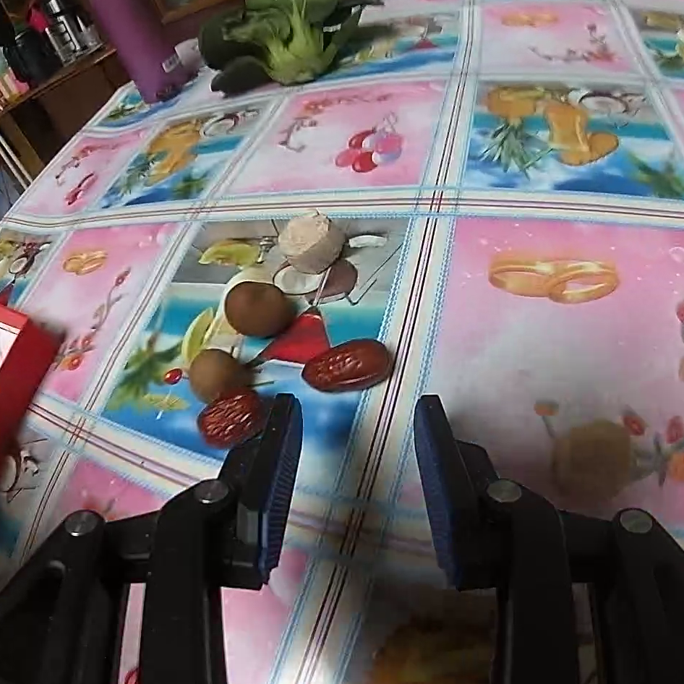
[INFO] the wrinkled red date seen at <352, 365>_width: 0.016 m
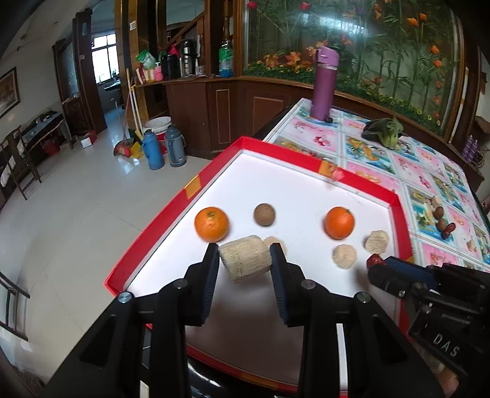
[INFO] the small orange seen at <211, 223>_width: 0.030 m
